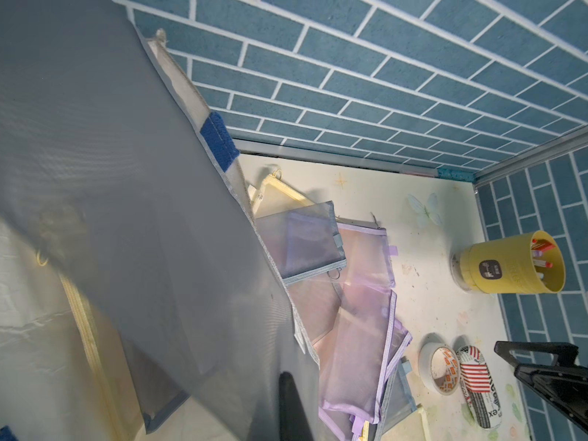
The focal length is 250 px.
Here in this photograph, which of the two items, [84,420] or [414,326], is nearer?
[84,420]

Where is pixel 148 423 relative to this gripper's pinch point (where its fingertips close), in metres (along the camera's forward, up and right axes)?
(0.130, -0.130, -0.136)

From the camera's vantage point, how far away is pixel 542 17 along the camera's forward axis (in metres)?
0.317

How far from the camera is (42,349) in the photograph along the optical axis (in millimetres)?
186

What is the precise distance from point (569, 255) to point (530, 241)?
22.3 centimetres

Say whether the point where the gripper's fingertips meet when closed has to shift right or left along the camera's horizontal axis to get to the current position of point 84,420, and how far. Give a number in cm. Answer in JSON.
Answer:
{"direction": "left", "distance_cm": 17.0}

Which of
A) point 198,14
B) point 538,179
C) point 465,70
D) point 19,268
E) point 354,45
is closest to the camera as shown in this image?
point 19,268

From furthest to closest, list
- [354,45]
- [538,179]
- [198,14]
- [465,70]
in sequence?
[538,179] > [465,70] > [354,45] > [198,14]

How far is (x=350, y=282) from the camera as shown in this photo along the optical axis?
1.584 ft

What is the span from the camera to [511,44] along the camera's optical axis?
0.348m

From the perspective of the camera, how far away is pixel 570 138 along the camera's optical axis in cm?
59.8

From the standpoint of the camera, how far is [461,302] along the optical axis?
0.614 m

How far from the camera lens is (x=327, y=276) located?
468 mm

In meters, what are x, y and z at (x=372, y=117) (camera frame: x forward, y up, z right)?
(0.460, 0.172, 0.140)

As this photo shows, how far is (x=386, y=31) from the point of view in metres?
0.310

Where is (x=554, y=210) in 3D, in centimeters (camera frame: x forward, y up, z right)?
(62.9, 2.3, 62.2)

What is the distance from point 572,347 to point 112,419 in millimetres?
497

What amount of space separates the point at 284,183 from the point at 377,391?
0.376 metres

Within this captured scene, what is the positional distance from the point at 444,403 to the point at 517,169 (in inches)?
22.77

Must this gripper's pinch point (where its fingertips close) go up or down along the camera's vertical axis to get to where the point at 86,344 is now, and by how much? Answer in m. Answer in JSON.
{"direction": "down", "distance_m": 0.050}

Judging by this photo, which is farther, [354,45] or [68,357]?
[354,45]

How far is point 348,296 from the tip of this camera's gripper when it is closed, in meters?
0.409

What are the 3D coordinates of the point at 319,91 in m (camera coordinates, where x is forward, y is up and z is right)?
(0.388, 0.183, 0.038)

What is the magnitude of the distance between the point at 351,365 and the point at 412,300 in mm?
212

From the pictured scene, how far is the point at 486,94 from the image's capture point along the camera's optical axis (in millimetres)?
435

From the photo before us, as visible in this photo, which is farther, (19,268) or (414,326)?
(414,326)

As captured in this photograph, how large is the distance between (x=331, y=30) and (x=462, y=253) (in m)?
0.548
